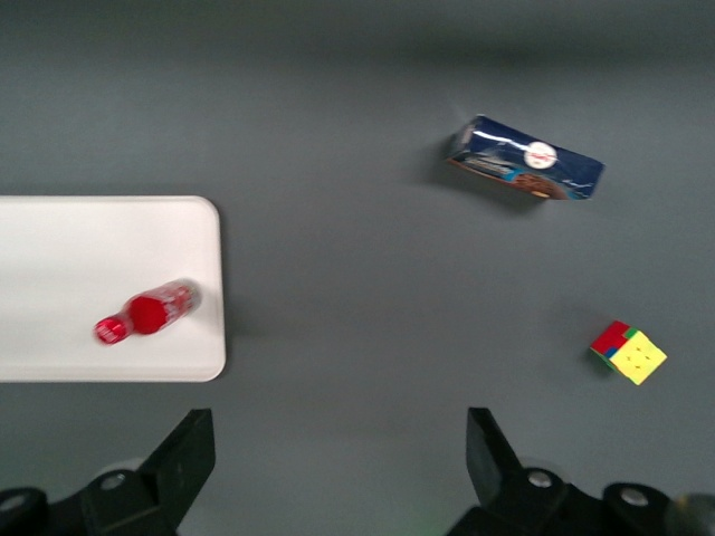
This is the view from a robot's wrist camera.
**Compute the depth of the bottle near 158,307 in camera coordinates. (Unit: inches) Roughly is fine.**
20 in

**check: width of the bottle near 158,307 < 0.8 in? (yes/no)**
No

